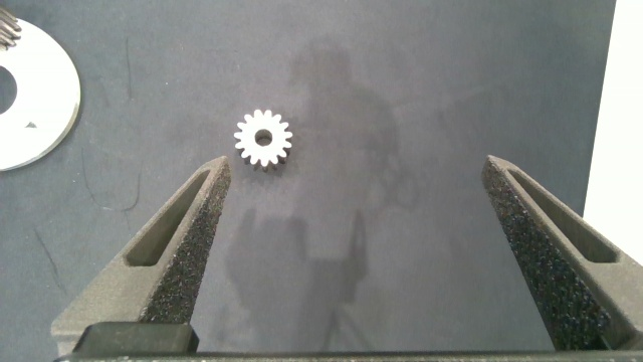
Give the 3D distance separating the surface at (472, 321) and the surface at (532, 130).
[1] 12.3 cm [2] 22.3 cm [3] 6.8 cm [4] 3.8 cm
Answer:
2
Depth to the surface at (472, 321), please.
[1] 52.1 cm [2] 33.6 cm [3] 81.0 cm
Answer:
2
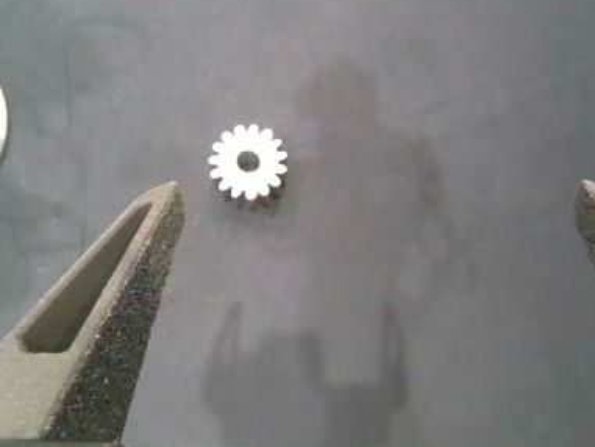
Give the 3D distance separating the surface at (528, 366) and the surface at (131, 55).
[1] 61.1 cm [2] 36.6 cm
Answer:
2
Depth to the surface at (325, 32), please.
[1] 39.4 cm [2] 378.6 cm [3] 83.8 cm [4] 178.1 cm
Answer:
1
